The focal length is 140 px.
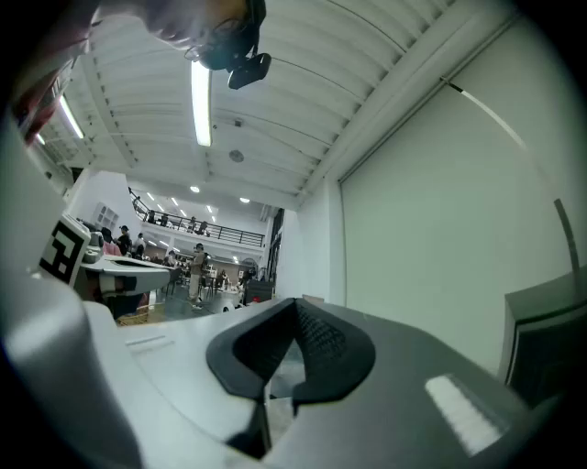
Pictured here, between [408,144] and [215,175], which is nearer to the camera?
[408,144]

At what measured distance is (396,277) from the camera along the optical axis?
83.7 cm

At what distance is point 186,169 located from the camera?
2.12 meters

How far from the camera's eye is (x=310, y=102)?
1.19m

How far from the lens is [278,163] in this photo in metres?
2.06

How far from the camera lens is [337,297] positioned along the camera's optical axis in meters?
1.28

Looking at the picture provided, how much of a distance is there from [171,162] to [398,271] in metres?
3.53

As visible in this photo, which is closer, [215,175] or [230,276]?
[215,175]

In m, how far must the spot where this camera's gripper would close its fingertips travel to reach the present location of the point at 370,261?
1.24

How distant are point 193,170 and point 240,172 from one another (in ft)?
3.20

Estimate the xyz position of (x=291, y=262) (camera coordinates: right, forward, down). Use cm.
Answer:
(-5.8, 258.1, 63.8)

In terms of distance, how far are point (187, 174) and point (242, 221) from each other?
277.9cm

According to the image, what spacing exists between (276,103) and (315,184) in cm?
128.0

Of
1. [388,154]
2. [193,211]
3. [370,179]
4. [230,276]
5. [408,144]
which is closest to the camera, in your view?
[408,144]

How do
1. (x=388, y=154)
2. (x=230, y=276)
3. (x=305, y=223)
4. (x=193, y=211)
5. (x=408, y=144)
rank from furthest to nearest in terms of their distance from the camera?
(x=193, y=211) → (x=230, y=276) → (x=305, y=223) → (x=388, y=154) → (x=408, y=144)

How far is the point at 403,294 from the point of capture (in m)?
0.75

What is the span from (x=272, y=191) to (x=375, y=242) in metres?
2.12

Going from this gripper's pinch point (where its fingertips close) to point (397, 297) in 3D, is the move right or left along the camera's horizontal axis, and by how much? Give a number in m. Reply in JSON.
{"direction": "right", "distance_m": 0.733}

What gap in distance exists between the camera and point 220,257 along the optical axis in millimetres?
4189

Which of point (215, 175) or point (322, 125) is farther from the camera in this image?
point (215, 175)

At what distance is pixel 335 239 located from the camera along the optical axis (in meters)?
1.52

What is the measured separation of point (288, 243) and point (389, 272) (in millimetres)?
2294

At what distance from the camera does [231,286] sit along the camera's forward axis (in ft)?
12.82

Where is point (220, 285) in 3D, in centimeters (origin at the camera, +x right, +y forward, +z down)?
(-226.8, 379.5, 174.1)

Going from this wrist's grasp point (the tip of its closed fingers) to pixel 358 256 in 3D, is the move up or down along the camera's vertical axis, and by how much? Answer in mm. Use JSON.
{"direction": "down", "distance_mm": 215}

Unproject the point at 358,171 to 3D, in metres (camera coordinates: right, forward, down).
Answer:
(0.780, 1.532, -0.700)

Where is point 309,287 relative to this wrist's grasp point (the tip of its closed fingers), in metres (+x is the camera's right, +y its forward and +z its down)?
(0.199, 1.553, 0.683)
